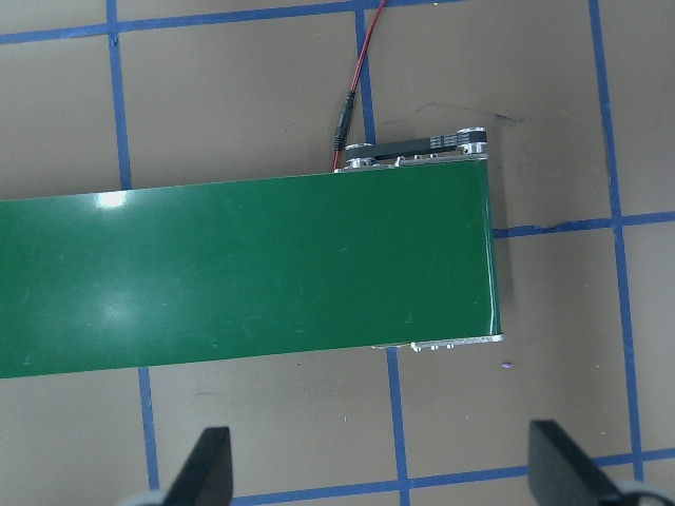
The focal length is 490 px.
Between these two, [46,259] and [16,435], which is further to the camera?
[16,435]

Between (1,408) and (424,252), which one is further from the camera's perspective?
(1,408)

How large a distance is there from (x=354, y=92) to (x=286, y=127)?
76 millimetres

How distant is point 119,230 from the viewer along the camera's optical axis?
0.41 m

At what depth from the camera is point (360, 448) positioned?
1.596 ft

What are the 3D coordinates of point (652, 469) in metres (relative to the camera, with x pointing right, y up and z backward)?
(0.317, -0.222, -0.495)

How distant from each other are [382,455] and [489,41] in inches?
16.87

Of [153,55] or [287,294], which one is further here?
[153,55]

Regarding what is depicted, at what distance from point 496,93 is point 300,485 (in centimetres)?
43.8

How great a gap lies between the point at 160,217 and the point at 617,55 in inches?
18.55

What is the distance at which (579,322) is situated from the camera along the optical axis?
49.2 centimetres

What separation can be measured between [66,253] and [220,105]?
0.645ft

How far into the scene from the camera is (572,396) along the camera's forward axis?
492 millimetres

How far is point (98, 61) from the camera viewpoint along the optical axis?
18.77 inches

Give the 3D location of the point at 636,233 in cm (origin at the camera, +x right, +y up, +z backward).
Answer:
(29.8, 1.9, -49.3)

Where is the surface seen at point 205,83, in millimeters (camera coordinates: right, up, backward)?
(-134, 166, -480)

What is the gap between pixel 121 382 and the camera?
0.48m

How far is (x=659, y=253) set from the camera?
0.49 m

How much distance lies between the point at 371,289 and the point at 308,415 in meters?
0.16

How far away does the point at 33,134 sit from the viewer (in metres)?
0.47

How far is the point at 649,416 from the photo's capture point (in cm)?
49.5
